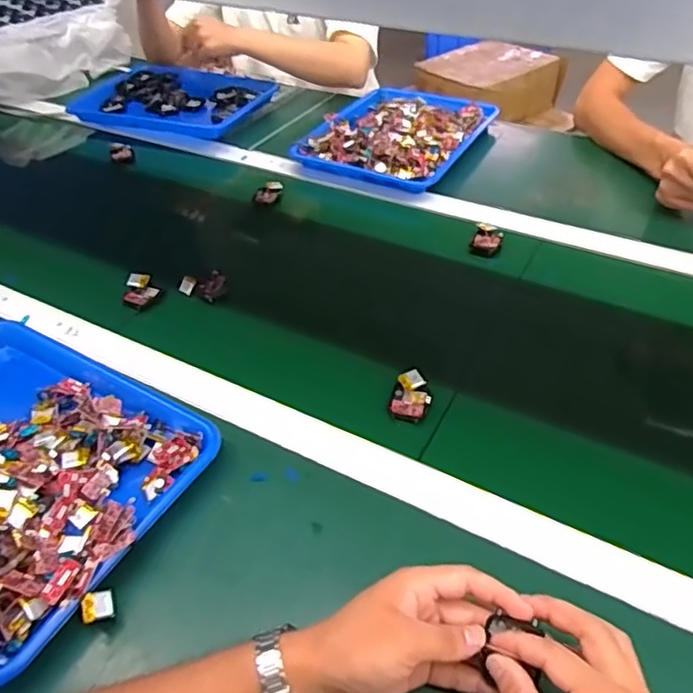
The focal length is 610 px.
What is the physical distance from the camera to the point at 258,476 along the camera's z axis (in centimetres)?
53.0

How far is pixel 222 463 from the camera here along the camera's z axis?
0.528 m

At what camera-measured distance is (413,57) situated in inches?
96.62

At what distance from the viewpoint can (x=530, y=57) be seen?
7.511 ft

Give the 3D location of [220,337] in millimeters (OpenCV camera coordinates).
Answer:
(-136, -10, 655)

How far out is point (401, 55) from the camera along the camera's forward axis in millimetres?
2415

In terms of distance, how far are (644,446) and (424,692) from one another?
839mm

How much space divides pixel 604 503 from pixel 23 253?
1.266m

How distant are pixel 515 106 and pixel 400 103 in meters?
1.494

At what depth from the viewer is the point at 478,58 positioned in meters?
2.354

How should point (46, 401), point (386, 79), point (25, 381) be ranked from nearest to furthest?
point (46, 401) → point (25, 381) → point (386, 79)

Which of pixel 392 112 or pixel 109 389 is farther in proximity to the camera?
pixel 392 112

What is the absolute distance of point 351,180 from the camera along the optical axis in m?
0.893

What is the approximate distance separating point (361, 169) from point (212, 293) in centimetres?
32.0

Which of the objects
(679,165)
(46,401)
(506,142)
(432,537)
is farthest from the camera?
(506,142)

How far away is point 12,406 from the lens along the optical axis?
0.668 metres

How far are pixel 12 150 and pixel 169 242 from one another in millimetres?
347

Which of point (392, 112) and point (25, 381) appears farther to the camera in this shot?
point (392, 112)

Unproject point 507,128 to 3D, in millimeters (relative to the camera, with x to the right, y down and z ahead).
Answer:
(274, -371, 1012)

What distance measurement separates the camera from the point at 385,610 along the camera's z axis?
1.256 ft

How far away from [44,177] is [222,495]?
3.516 ft

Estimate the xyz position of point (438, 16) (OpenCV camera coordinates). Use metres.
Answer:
(0.046, -0.167, 0.299)

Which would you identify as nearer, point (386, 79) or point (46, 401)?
point (46, 401)
